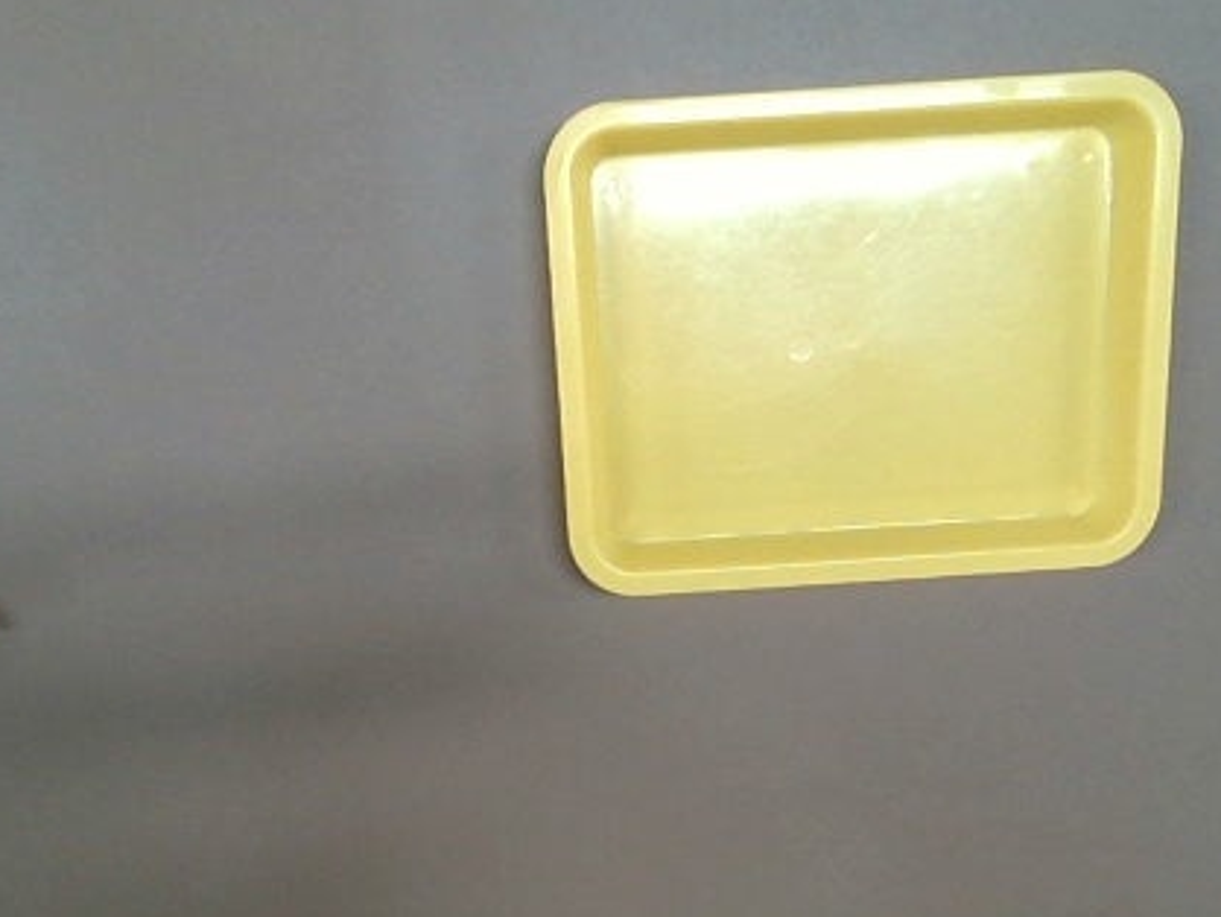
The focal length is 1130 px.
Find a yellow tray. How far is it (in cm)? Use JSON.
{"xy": [571, 351], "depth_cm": 61.0}
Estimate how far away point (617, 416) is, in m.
0.645
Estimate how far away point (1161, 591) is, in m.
0.670
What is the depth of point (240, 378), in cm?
63.8
